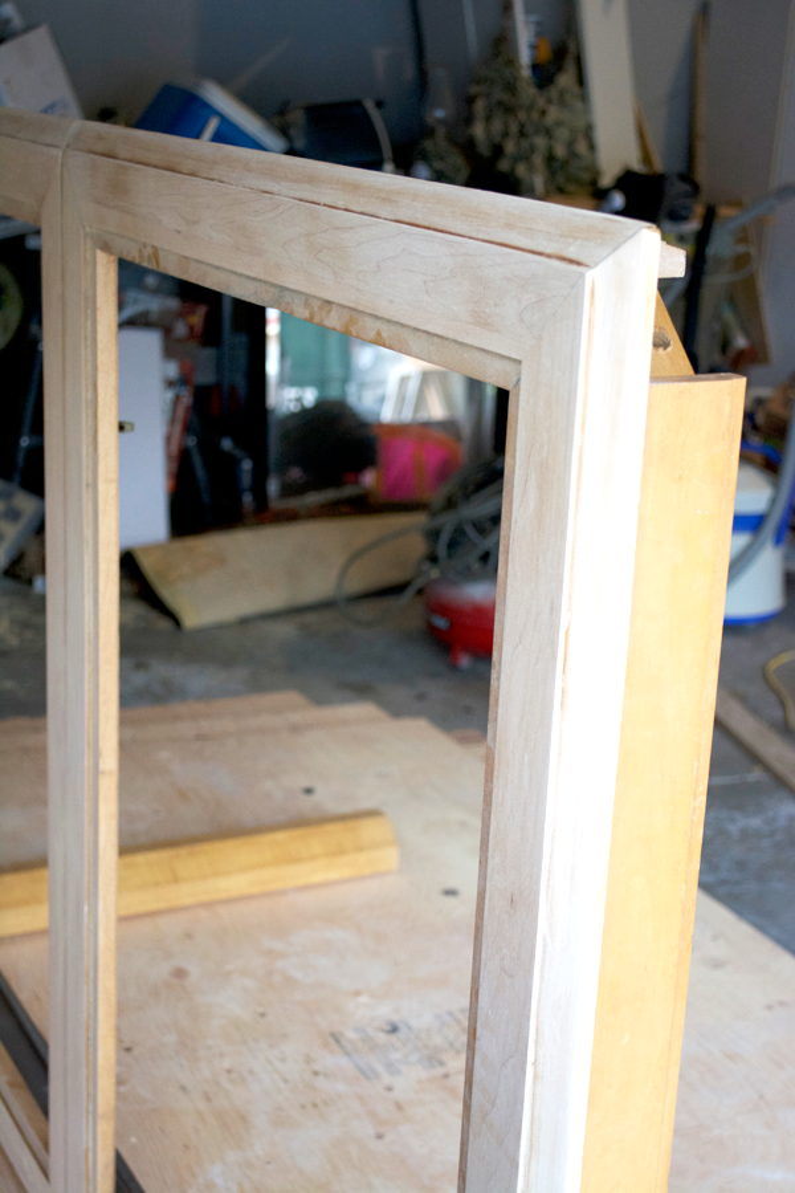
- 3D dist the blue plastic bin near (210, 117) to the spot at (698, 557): 9.6 ft
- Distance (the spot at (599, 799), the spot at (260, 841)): 3.2 ft
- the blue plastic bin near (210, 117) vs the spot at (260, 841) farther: the blue plastic bin near (210, 117)
